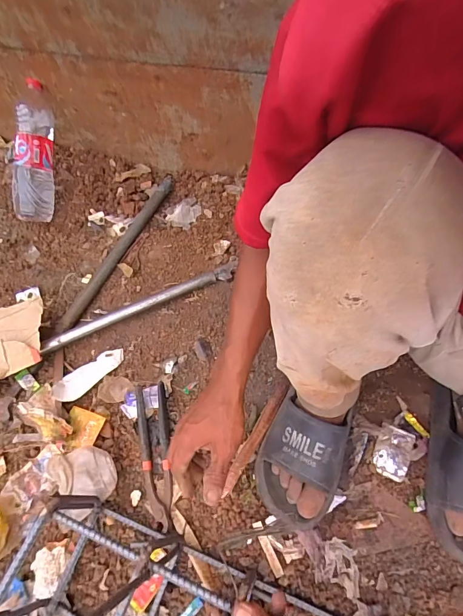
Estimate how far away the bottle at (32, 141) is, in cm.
86.1
